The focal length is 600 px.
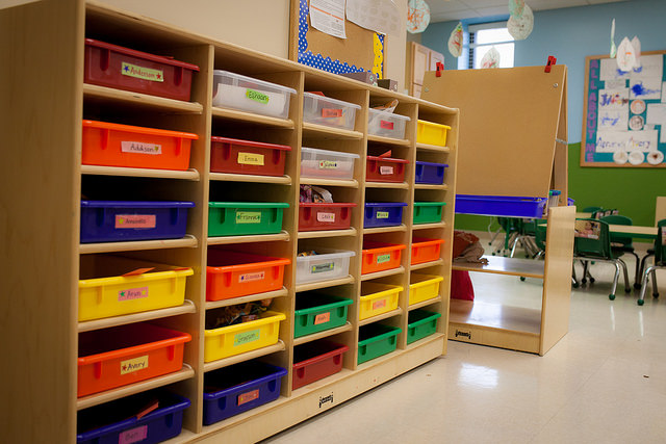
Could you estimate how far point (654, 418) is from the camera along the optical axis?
2.79 metres

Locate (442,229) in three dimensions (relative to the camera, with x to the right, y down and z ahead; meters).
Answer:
(0.68, 0.04, 3.67)

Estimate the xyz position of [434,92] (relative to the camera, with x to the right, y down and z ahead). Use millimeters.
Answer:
(751, -962, 4402)

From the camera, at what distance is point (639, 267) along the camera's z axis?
7043mm

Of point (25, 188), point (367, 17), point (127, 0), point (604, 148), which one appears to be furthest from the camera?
point (604, 148)

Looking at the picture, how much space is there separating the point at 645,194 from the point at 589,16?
3015mm

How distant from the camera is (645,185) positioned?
926 centimetres

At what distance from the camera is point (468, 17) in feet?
34.3

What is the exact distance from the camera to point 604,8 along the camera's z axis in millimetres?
9461

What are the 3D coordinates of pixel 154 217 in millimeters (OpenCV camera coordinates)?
(-580, -14, 1935)

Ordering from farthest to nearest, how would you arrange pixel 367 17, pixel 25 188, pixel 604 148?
pixel 604 148, pixel 367 17, pixel 25 188

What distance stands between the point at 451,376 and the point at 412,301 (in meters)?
0.46

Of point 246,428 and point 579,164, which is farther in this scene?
point 579,164

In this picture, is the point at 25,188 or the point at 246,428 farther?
the point at 246,428

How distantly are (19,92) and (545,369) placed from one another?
9.96 feet

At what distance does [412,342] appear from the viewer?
341cm

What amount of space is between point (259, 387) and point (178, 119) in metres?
1.07

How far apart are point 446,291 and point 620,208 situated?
22.9ft

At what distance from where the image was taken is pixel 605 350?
12.8 feet

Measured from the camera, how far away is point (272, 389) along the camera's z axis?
240cm

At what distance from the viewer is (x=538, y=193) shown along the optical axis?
3898 millimetres

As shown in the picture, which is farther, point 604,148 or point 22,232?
point 604,148

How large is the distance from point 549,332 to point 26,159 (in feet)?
10.7
